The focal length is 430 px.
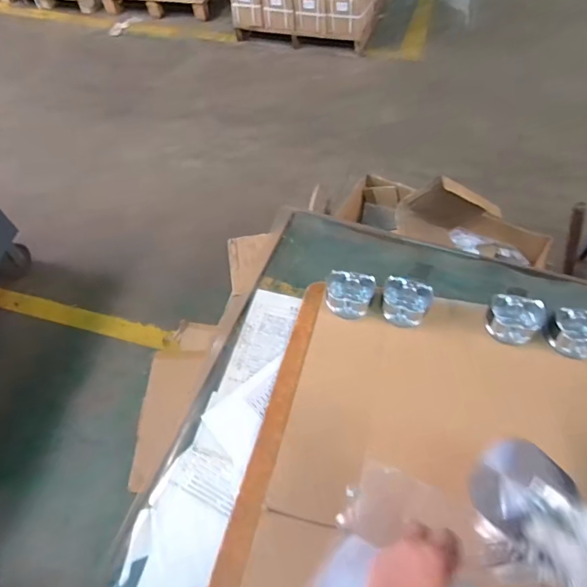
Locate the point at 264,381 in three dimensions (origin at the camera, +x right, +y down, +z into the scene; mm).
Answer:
(-46, 142, 693)

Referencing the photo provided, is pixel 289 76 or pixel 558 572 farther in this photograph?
pixel 289 76

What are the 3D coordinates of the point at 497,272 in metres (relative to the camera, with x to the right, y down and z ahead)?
(0.372, -0.038, 0.781)

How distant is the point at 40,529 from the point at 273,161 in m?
1.684

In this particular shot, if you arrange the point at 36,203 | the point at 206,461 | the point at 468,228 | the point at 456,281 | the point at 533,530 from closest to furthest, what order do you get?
the point at 533,530 < the point at 206,461 < the point at 456,281 < the point at 468,228 < the point at 36,203

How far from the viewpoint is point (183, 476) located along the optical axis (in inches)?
24.05

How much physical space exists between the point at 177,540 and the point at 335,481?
0.221 m

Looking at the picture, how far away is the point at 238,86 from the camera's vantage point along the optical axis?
2.373 meters

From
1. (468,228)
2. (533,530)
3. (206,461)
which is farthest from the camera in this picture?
(468,228)

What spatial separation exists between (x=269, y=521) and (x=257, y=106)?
6.932 feet

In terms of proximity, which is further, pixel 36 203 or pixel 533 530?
pixel 36 203

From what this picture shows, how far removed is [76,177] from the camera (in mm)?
2068

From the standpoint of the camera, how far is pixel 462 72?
6.458ft

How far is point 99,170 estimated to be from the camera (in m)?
2.111

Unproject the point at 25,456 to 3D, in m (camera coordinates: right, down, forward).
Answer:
(-0.855, 0.521, 1.392)

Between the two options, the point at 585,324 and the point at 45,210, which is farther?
the point at 45,210

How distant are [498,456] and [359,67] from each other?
2.407m

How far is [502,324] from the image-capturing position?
682mm

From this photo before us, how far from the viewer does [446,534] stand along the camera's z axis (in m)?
0.448

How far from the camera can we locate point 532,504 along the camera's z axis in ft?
1.225

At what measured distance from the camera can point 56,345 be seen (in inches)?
61.05

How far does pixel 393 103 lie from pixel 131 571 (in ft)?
6.656

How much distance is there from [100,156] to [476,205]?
179.2 cm
